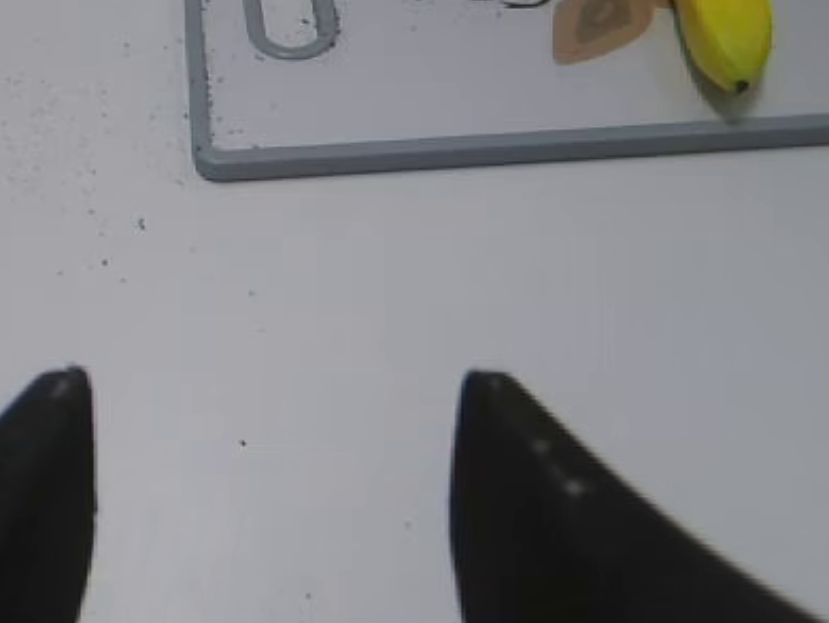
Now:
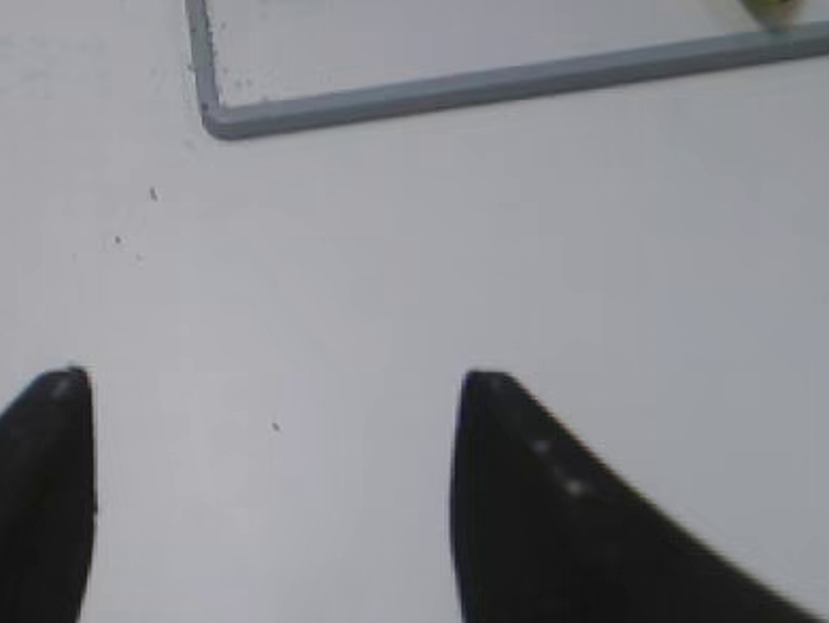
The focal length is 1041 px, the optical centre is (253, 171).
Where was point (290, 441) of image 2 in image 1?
[256, 462]
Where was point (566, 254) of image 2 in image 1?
[532, 306]
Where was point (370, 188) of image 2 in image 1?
[349, 234]
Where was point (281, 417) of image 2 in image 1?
[249, 439]
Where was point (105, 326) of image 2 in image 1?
[84, 343]
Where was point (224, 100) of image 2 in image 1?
[216, 145]
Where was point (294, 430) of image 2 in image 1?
[261, 452]
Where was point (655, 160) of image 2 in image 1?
[619, 228]
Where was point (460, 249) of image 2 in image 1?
[431, 295]
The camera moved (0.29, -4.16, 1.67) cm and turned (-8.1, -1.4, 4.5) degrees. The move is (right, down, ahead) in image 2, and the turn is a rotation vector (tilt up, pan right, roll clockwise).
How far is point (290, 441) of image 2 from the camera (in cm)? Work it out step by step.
In image 1: (256, 462)
Lens distortion: small
With the camera's turn undone = (256, 462) rotated by (8.1, 1.4, -4.5) degrees = (298, 307)
Shift in y = 307 - 441 = -134 px
Pixels from centre = 307 - 171 = 136 px
Depth = (focal length * move down - pixels from centre * move ahead) / shift = (1041 * (-4.16) - 136 * 1.67) / (-134) = (-4330.56 - 227.12) / (-134) = -4557.68 / (-134) = 34.0 cm
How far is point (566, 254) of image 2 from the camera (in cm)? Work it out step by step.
In image 1: (532, 306)
Lens distortion: small
With the camera's turn undone = (532, 306) rotated by (8.1, 1.4, -4.5) degrees = (561, 135)
Shift in y = 135 - 254 = -119 px
Pixels from centre = 135 - 171 = -36 px
Depth = (focal length * move down - pixels from centre * move ahead) / shift = (1041 * (-4.16) - (-36) * 1.67) / (-119) = (-4330.56 - (-60.12)) / (-119) = -4270.44 / (-119) = 35.9 cm
